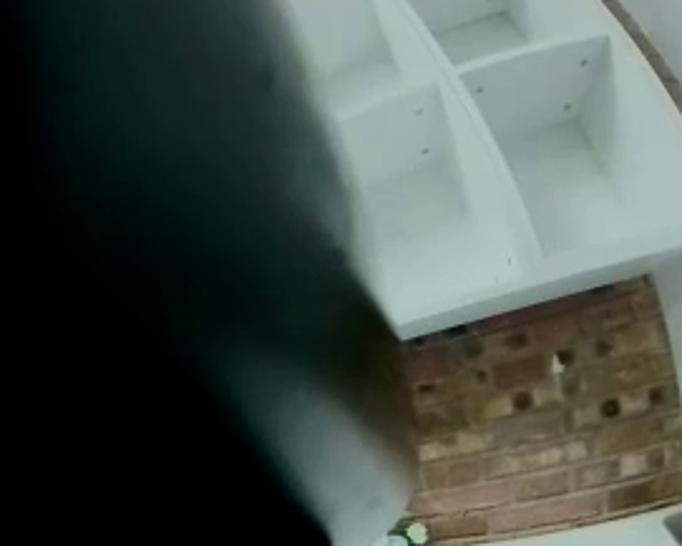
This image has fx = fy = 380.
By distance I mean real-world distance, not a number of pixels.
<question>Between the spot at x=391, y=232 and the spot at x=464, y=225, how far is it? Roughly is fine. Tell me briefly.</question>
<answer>Somewhere around 14 centimeters.</answer>
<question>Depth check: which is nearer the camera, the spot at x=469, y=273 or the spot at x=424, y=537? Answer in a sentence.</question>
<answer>It looks like the spot at x=424, y=537 is nearer.</answer>
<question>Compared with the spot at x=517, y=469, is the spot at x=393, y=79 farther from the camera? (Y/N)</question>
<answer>Y</answer>
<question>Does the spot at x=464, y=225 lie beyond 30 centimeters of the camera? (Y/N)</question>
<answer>Y</answer>
